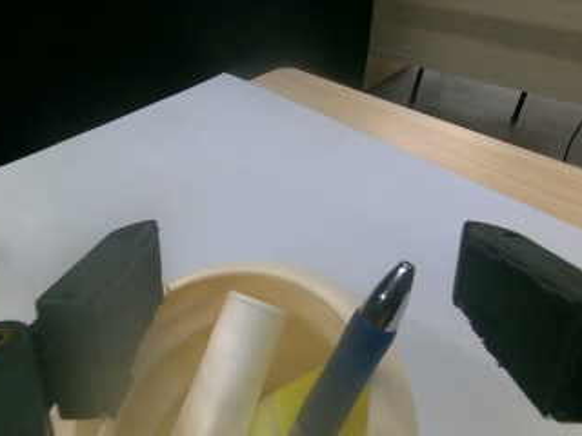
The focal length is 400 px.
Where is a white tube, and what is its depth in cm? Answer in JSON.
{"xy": [235, 364], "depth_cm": 13.3}
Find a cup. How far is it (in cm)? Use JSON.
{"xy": [342, 300], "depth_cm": 12.4}
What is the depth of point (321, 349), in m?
0.134
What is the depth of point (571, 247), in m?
0.247
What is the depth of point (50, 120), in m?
0.688
